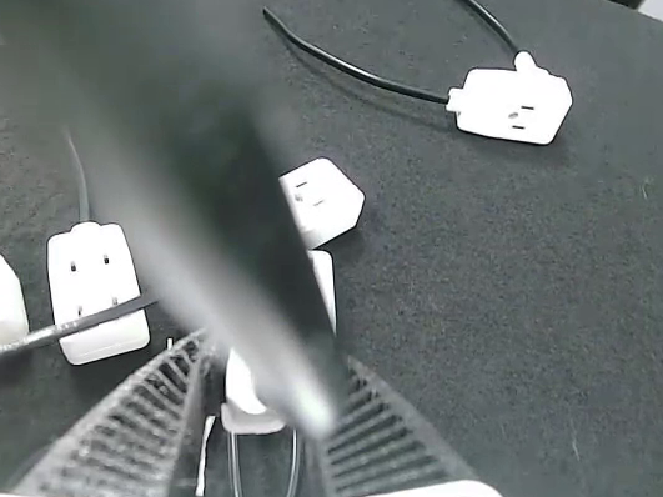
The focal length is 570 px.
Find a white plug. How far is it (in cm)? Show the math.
Location: (521, 104)
Opposite edges: (462, 88), (571, 103)
Span in the image = √((571 − 462)² + (103 − 88)²) = 110 px
True span ≈ 5.0 cm
Distance = focal length × true span ÷ span in the image = 570 × 5.0 ÷ 110 = 25.9 cm
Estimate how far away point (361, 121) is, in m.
0.27
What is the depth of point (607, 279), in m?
0.23
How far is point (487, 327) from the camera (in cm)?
21.8
